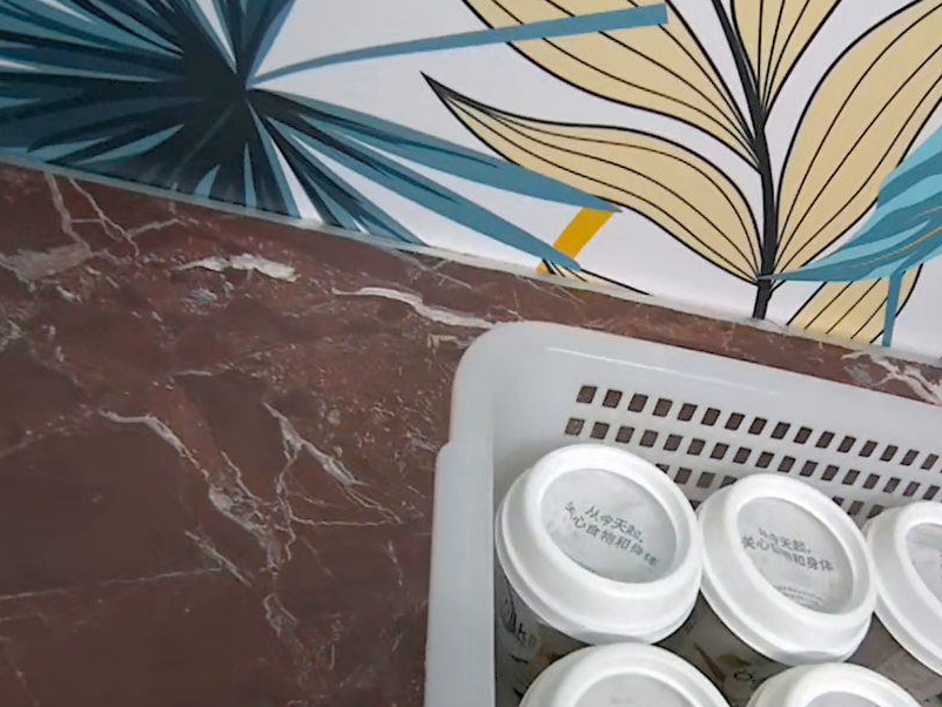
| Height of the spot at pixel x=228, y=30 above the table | 0.08 meters. |
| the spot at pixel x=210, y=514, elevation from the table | 0.00 meters. |
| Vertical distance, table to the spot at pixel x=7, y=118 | 0.00 meters. |
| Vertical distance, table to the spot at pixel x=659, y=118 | 0.09 meters. |
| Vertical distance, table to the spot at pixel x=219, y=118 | 0.03 meters. |
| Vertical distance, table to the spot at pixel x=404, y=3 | 0.11 meters. |
